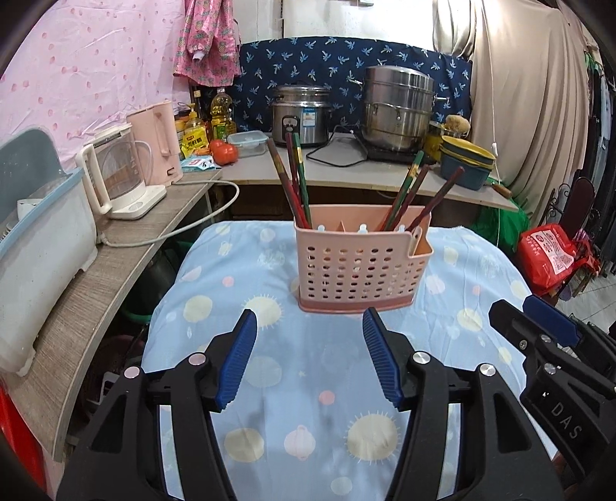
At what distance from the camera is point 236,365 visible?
81mm

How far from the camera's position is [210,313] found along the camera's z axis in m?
0.340

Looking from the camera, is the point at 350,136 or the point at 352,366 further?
the point at 350,136

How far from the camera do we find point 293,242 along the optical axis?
0.451m

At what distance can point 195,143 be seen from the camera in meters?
0.759

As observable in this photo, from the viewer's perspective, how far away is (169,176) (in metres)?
0.573

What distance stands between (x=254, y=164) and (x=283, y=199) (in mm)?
161

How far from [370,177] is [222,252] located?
490 mm

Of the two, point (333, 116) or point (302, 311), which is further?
point (333, 116)

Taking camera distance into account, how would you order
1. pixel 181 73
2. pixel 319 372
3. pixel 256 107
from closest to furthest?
pixel 319 372 → pixel 181 73 → pixel 256 107

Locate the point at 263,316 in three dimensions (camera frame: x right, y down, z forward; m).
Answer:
(-0.068, 0.099, 0.340)

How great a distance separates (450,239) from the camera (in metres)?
0.468

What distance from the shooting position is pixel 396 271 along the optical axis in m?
0.300

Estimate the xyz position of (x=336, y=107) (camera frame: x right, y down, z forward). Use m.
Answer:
(0.141, -0.713, 1.025)

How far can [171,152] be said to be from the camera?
19.83 inches

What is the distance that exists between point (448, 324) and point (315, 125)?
82.5 cm

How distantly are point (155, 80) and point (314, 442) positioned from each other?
1232 mm

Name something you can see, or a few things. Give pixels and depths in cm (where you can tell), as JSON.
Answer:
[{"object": "glass kettle", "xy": [116, 177]}, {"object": "white-blue box", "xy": [35, 247]}, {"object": "pink perforated utensil basket", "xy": [360, 266], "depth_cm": 29.0}, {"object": "blue patterned cloth", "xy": [308, 385], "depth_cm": 26.0}, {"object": "rice cooker", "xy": [302, 116], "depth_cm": 79.6}, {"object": "red bag", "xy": [554, 254]}]
